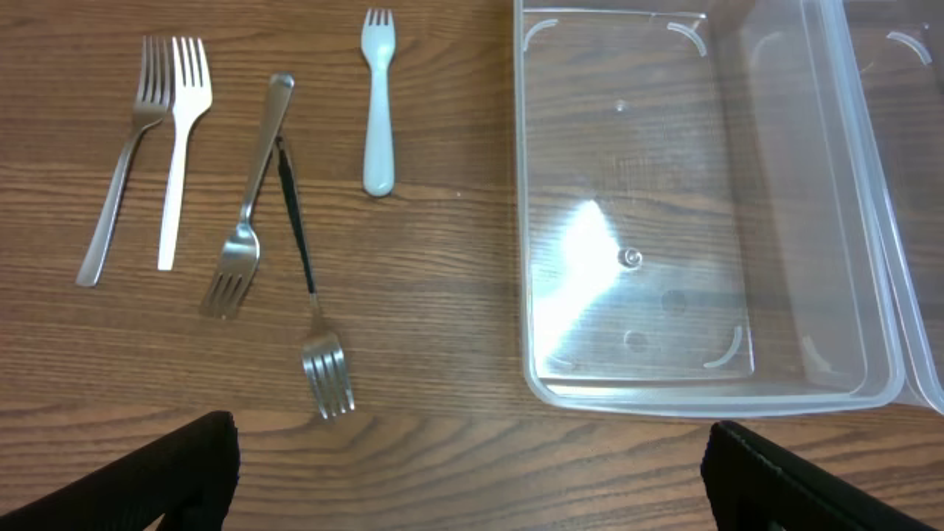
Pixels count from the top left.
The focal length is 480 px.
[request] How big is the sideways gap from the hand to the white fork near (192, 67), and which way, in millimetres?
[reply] Left by 212 millimetres
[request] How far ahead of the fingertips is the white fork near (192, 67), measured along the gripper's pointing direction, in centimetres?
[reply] 31.6 centimetres
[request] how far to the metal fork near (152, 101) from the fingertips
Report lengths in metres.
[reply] 0.380 metres
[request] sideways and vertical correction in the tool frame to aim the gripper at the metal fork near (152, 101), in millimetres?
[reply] Left by 236 millimetres, then up by 28 millimetres
